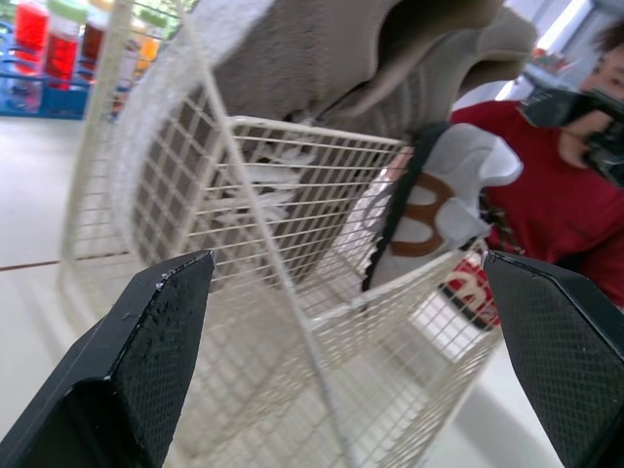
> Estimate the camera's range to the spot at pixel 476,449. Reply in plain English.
From where the picture was taken, the spot at pixel 476,449 is about 0.323 m away.
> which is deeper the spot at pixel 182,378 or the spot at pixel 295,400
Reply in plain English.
Of the spot at pixel 182,378 and the spot at pixel 295,400, the more distant from the viewpoint is the spot at pixel 295,400.
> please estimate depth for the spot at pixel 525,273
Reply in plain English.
The photo places the spot at pixel 525,273 at a depth of 0.084 m.
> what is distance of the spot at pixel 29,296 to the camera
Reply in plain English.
The spot at pixel 29,296 lies at roughly 0.230 m from the camera.
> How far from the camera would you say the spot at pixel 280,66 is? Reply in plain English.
The depth of the spot at pixel 280,66 is 0.147 m.
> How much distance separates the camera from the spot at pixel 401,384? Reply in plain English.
The photo places the spot at pixel 401,384 at a depth of 0.343 m.
